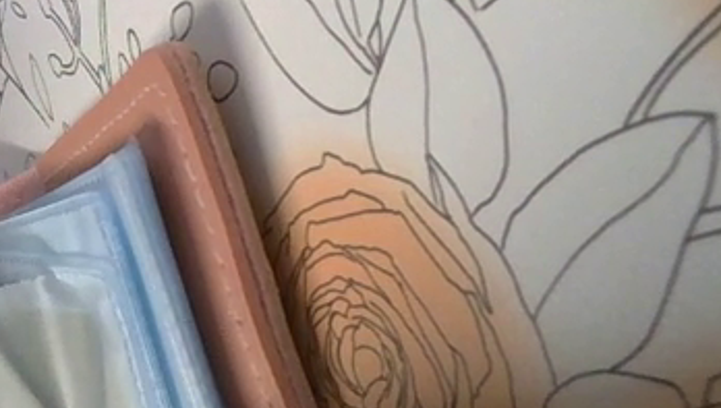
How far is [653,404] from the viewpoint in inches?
2.35

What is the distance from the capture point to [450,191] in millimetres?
70

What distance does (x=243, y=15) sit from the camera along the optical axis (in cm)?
8.7

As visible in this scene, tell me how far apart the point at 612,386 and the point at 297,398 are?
35 mm

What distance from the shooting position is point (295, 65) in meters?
0.08

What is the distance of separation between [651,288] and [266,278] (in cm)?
4.2

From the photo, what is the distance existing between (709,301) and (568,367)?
0.01 meters

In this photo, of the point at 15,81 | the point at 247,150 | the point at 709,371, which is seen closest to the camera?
the point at 709,371

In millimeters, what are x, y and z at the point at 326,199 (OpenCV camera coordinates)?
(-3, 0, 83)

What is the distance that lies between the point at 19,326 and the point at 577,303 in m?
0.08

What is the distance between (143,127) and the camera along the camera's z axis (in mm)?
99

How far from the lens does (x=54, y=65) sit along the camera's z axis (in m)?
0.13

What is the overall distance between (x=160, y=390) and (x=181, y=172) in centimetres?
2.4

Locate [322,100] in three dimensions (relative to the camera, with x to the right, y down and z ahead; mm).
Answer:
(-4, -9, 80)

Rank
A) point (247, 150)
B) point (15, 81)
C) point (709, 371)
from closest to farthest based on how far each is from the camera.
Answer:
point (709, 371)
point (247, 150)
point (15, 81)

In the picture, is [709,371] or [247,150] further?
[247,150]

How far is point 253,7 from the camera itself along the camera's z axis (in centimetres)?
8.6

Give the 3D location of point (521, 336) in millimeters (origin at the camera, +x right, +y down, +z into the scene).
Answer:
(12, 10, 68)

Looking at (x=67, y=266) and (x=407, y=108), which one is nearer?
(x=407, y=108)

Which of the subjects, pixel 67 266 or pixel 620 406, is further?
pixel 67 266

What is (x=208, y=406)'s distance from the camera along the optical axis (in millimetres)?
91

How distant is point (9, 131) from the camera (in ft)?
0.50
